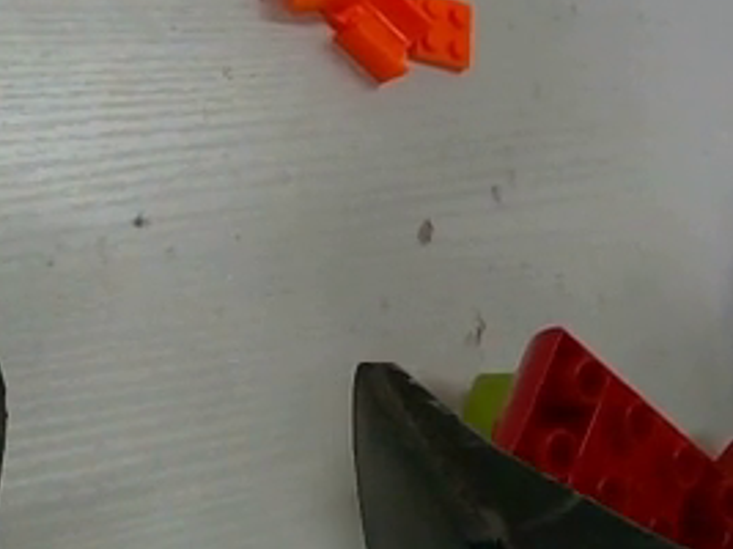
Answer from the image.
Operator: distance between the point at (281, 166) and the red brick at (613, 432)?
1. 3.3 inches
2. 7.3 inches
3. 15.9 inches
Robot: 1. 3.3 inches
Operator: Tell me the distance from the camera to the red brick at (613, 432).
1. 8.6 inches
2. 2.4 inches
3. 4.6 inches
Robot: 1. 8.6 inches
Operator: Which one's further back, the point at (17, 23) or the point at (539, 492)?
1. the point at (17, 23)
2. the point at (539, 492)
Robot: 1. the point at (17, 23)
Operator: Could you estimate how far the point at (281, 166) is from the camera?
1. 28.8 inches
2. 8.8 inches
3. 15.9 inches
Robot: 2. 8.8 inches
